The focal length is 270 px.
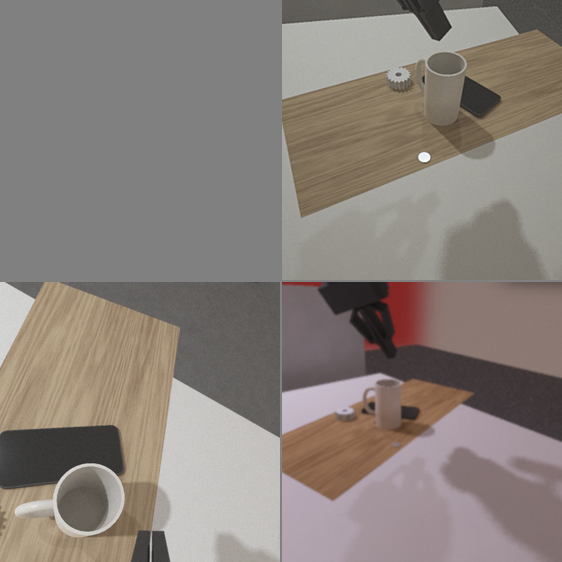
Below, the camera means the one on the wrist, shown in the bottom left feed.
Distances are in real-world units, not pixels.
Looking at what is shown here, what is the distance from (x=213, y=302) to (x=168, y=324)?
1.724 metres

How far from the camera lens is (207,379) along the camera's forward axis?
1.686 metres

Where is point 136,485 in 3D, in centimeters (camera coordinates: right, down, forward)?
(-0.4, 9.1, 38.1)

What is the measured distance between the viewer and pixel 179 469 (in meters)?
0.409

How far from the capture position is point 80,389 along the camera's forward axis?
0.419 meters

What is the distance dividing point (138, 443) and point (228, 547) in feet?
0.658

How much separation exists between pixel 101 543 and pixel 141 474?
0.105 metres

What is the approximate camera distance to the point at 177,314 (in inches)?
72.83

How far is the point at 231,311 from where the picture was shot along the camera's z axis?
2031 millimetres

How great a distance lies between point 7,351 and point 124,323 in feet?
0.680

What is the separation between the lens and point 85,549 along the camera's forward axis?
33.2 cm

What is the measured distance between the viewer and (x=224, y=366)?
1773mm

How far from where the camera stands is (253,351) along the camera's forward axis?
192.0 cm

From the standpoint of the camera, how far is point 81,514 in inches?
13.52

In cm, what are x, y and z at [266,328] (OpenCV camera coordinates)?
(101.1, -74.2, 206.9)

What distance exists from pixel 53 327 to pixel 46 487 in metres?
0.262

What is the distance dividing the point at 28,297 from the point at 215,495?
1.476 feet

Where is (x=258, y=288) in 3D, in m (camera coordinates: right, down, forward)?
(1.027, -1.159, 2.262)
